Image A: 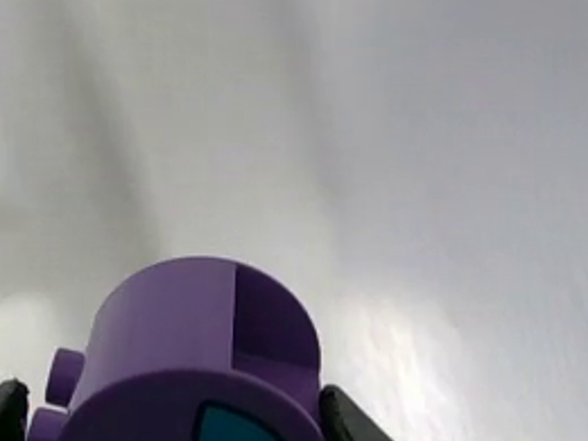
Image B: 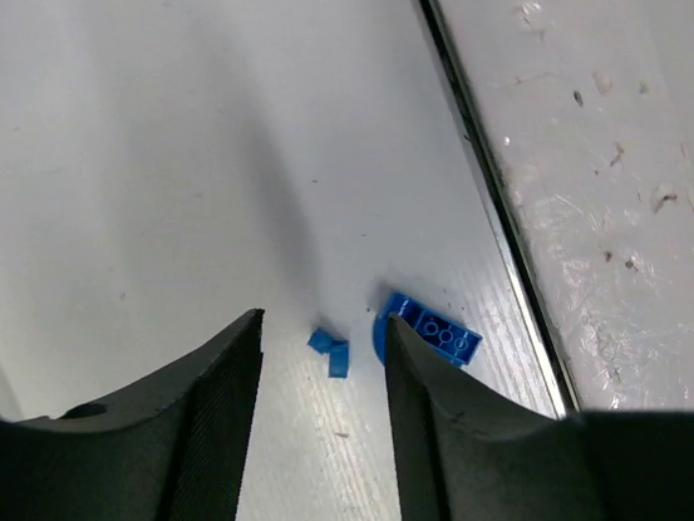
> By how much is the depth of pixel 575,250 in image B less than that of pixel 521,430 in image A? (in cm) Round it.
5 cm
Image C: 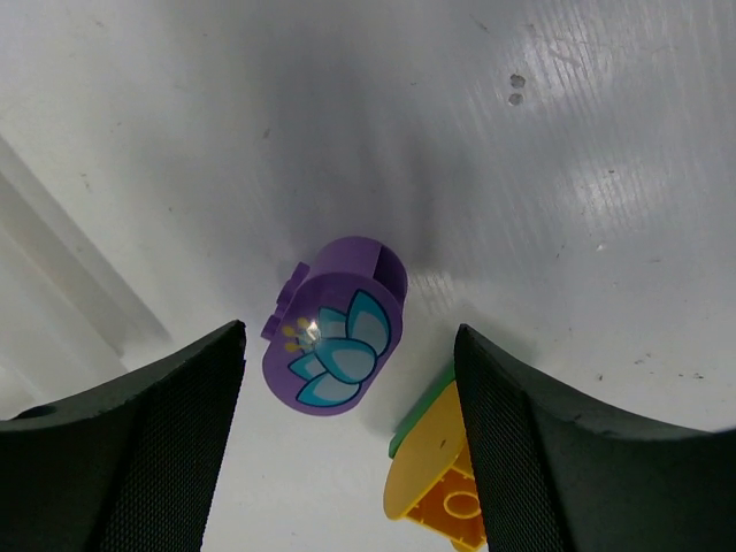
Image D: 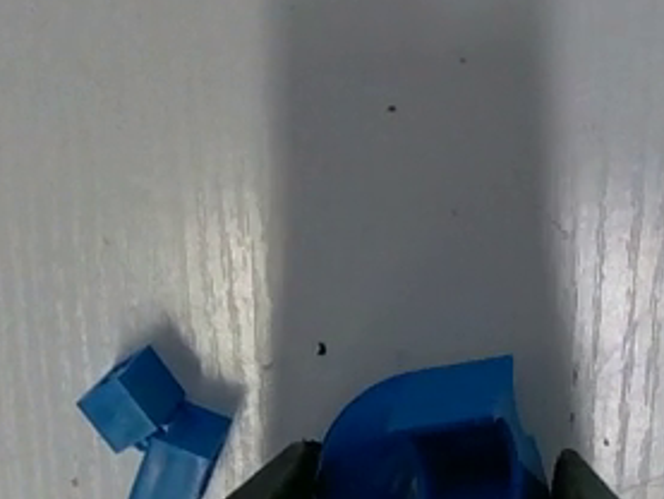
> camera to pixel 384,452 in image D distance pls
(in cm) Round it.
13 cm
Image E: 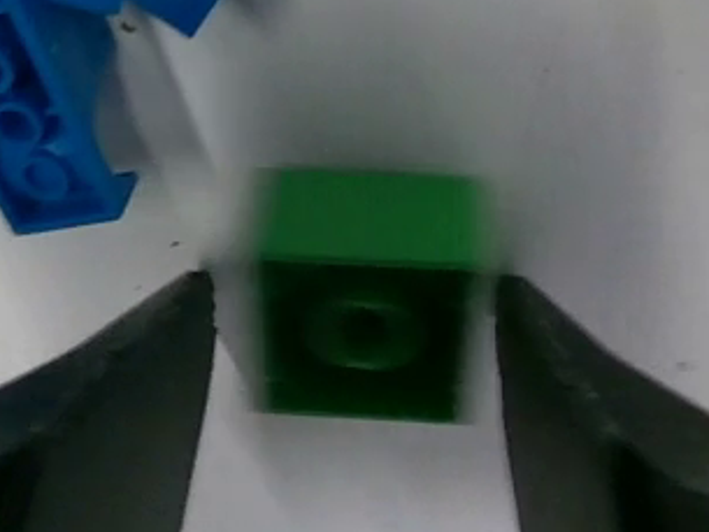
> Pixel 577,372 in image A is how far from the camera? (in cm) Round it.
29 cm
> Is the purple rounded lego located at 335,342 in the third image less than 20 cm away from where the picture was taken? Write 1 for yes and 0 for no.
1
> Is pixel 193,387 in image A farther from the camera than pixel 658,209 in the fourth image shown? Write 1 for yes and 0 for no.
0
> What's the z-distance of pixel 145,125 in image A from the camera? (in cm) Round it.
31 cm
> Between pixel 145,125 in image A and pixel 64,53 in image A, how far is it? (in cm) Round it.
4 cm
